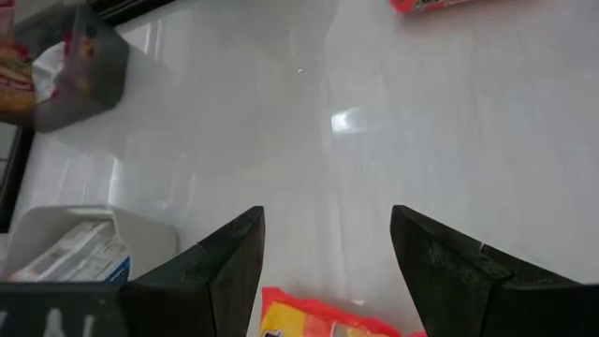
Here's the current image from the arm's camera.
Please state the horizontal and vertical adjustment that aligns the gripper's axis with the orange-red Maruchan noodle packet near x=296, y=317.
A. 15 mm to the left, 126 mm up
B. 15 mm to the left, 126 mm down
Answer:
B
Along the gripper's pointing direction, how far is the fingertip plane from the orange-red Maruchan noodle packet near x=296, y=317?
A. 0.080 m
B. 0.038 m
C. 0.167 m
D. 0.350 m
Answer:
A
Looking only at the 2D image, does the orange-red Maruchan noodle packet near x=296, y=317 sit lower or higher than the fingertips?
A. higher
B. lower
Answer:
B
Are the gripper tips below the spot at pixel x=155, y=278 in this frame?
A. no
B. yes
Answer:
A
